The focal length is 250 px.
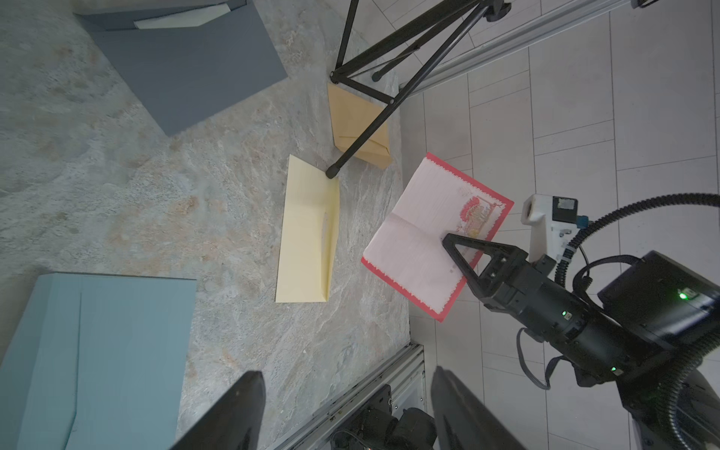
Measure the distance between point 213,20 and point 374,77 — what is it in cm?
37.7

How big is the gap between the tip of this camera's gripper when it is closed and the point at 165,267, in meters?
0.262

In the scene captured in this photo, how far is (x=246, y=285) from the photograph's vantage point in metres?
0.337

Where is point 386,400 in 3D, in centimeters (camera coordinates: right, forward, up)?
(8.2, 54.6, -33.4)

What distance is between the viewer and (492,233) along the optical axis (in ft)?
1.060

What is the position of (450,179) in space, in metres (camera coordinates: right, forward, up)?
(0.138, 0.342, 0.072)

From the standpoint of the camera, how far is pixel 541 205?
1.031ft

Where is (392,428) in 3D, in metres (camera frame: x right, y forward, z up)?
(0.081, 0.471, -0.337)

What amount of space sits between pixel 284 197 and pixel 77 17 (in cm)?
25.3

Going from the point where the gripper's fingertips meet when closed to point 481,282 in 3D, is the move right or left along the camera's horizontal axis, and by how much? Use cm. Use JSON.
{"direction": "right", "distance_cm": 15.9}

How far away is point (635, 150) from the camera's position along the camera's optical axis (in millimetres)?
483

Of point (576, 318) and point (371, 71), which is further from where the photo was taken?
point (371, 71)

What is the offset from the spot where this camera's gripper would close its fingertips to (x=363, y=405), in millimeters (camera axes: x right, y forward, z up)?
(29, 400, -261)

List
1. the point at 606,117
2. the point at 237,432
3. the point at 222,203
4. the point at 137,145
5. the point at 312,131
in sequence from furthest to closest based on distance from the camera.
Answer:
the point at 606,117
the point at 312,131
the point at 222,203
the point at 137,145
the point at 237,432

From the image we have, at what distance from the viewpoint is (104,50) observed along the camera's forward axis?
236 mm

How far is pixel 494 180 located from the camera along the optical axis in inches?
24.94

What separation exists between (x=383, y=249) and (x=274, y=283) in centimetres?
16.7

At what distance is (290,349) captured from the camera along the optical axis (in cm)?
39.0

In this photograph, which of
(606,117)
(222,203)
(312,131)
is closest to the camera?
(222,203)

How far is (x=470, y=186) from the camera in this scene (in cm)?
33.5

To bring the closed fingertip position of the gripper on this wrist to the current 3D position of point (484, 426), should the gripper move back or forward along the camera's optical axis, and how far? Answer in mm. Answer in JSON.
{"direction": "back", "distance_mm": 33}

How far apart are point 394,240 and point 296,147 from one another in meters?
0.216

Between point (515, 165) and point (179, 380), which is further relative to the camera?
point (515, 165)

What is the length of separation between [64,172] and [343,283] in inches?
15.29

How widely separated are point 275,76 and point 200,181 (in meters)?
0.200

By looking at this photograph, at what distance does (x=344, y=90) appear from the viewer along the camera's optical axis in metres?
0.510

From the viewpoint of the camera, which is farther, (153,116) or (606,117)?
(606,117)
